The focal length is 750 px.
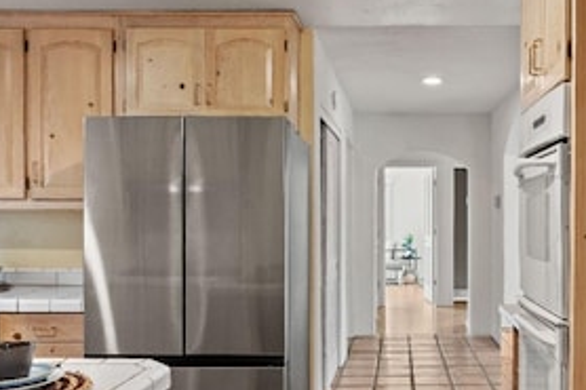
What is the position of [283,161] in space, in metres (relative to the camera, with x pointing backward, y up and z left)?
(-3.33, 0.14, 0.03)

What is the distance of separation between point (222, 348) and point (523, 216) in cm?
144

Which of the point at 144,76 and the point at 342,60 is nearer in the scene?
the point at 144,76

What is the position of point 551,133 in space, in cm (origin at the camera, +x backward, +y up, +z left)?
(-218, 18, -77)

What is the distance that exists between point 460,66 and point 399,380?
7.92 feet

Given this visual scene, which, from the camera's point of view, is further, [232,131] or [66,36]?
[66,36]

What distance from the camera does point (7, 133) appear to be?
4.09 metres

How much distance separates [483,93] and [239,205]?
12.5 feet

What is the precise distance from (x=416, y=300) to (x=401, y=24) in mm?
8015

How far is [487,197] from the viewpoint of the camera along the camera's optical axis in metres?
7.67

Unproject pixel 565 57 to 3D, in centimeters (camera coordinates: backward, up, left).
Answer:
(-209, 39, -78)

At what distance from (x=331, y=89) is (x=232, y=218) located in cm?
231

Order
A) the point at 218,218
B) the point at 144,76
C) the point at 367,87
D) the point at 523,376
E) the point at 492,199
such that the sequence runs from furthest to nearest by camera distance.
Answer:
the point at 492,199, the point at 367,87, the point at 144,76, the point at 218,218, the point at 523,376

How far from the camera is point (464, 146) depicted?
7.74 meters

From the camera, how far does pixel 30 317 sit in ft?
11.9

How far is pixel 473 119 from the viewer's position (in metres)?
7.75

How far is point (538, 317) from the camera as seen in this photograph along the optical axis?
7.55ft

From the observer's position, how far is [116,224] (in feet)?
11.2

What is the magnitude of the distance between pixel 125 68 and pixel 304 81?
3.00ft

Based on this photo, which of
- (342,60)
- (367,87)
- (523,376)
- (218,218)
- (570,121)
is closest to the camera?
(570,121)

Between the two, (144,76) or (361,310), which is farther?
(361,310)

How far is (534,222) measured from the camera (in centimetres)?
244

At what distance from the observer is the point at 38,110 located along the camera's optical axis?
4.07 m
